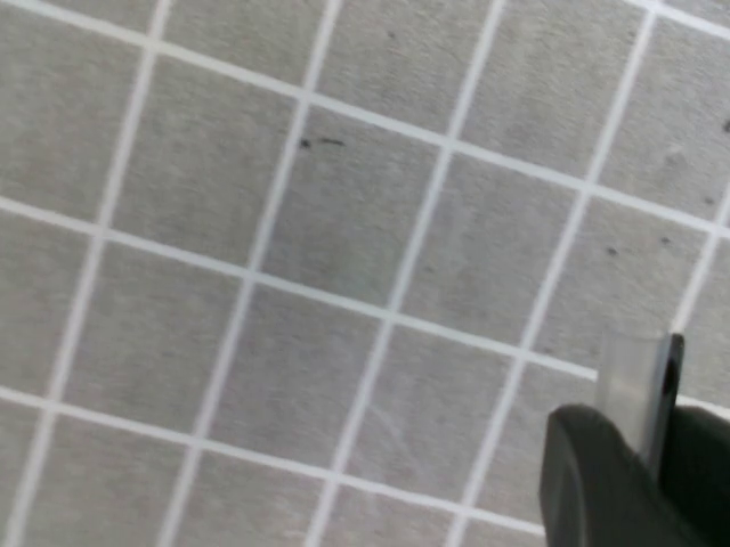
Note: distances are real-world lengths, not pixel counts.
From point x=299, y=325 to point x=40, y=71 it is 0.09 metres.
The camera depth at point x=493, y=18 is 0.18 metres.
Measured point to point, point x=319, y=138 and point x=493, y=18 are 0.05 metres apart.
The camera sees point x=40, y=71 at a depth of 0.17 metres.
